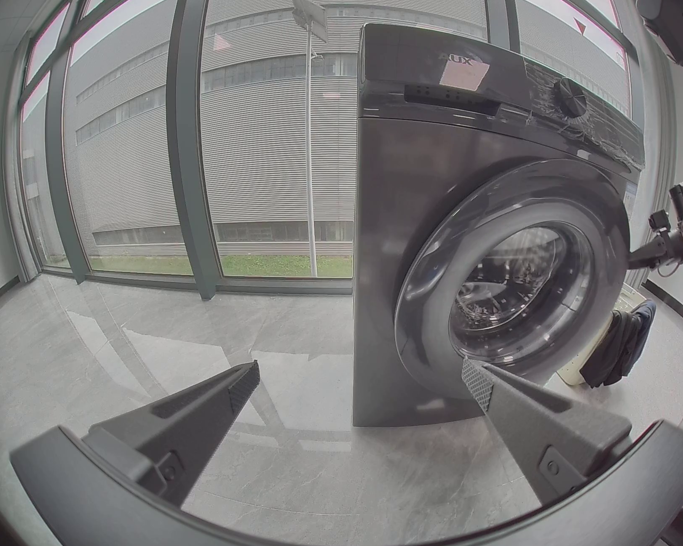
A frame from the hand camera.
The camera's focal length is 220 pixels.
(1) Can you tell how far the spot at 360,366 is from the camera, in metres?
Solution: 0.403 metres
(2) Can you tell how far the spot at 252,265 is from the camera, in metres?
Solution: 1.178 metres
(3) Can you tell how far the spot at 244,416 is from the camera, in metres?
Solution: 0.578 metres
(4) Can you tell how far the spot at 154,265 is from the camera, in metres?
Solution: 1.178 metres
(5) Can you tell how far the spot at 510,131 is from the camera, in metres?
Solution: 0.190 metres
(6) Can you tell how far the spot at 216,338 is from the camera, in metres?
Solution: 0.861 metres
